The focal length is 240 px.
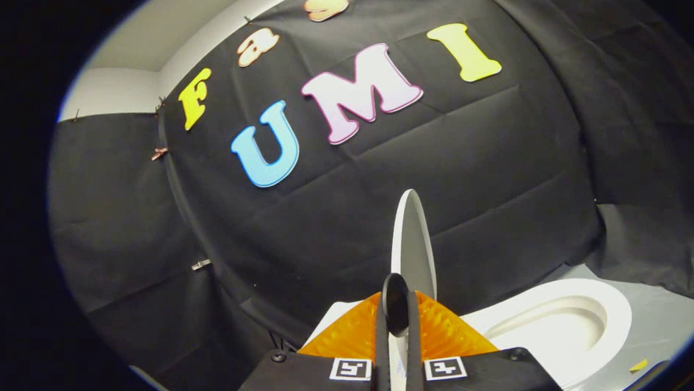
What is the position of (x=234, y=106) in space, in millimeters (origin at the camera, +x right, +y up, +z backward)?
(-529, 450, -938)

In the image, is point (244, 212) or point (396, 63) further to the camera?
point (244, 212)

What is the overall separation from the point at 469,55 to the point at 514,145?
40.9 centimetres

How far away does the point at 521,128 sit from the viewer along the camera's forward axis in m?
0.61

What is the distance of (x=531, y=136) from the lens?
609 millimetres

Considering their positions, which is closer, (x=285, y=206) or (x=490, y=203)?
(x=490, y=203)

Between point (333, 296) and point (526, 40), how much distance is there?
1.44 meters

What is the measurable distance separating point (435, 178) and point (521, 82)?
0.52 m

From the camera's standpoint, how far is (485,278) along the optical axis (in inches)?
28.59

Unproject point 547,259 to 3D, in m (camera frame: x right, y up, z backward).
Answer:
(0.764, -0.290, -0.667)

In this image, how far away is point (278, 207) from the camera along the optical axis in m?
0.90

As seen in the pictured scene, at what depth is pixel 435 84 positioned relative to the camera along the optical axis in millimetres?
679

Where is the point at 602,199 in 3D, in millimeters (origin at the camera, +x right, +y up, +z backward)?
(1060, -11, -583)

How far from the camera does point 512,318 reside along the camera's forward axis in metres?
0.36

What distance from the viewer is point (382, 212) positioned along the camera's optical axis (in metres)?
0.78

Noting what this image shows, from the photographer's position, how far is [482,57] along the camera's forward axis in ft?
2.02

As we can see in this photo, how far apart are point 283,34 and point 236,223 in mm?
998

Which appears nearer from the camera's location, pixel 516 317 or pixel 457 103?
pixel 516 317

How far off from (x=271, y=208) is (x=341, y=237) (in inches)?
12.13

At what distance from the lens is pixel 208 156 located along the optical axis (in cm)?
100.8

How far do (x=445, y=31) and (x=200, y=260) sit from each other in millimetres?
1583
